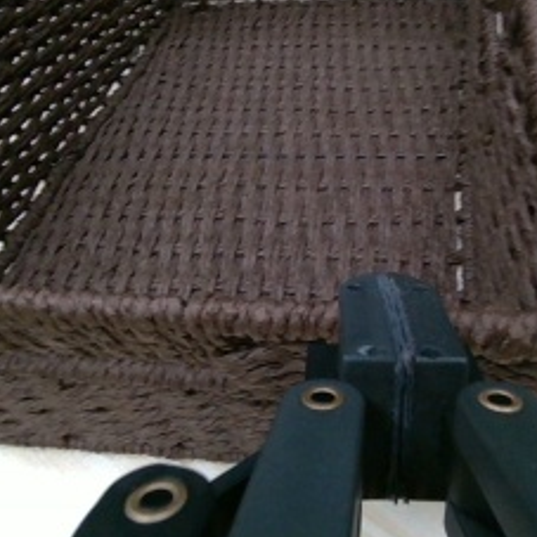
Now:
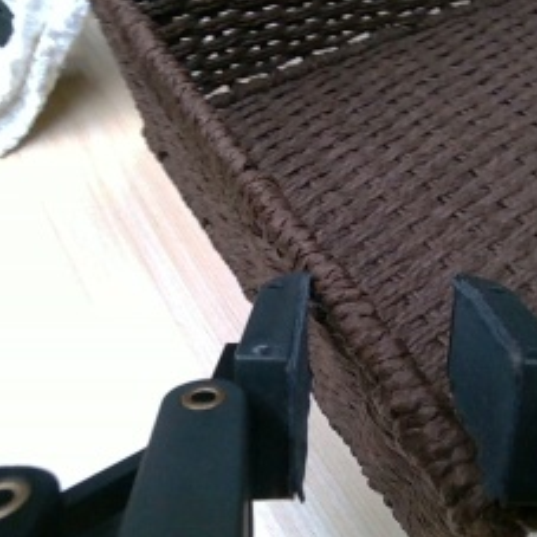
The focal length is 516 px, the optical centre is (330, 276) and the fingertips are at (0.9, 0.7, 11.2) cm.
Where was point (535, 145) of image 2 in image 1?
[259, 168]
